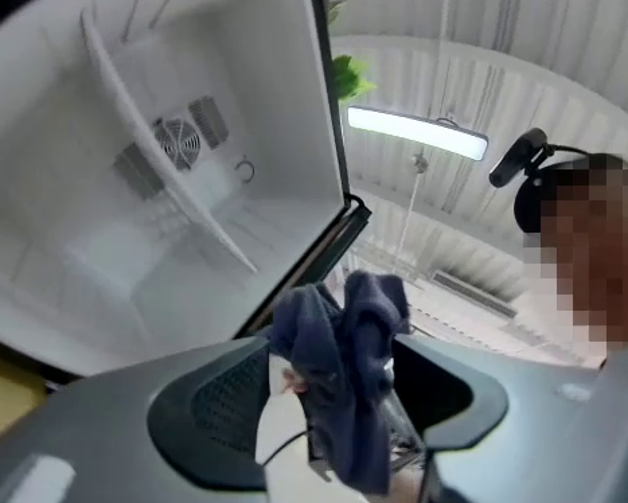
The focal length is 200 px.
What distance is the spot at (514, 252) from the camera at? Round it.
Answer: The depth is 167 cm.
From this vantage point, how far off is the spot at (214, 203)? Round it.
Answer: The spot at (214, 203) sits about 39 cm away.
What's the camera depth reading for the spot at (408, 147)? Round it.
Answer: It's 180 cm away.
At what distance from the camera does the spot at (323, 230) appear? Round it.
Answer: 36 cm or so.
